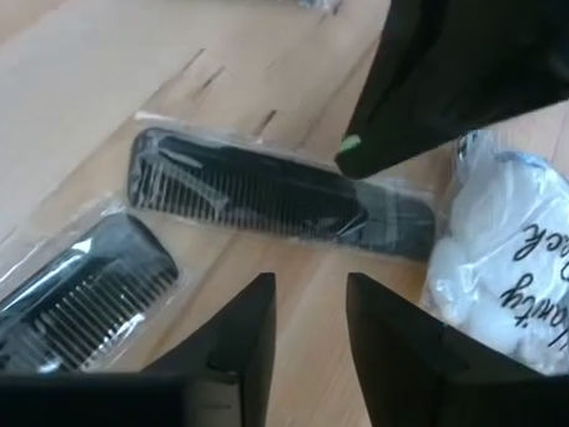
<question>Depth to point x=558, y=18, please. No need to be exact.</question>
<answer>~3 inches</answer>
<question>From the camera, how far is point x=555, y=159? No need to be exact.</question>
<answer>~9 inches</answer>
<question>What depth would a depth sensor at the camera report for point x=464, y=83? No need to be exact.</question>
<answer>~4 inches</answer>
<question>If I drew a straight line from point x=558, y=18 to point x=467, y=398, how long would it be? No need to be exact.</question>
<answer>~3 inches</answer>
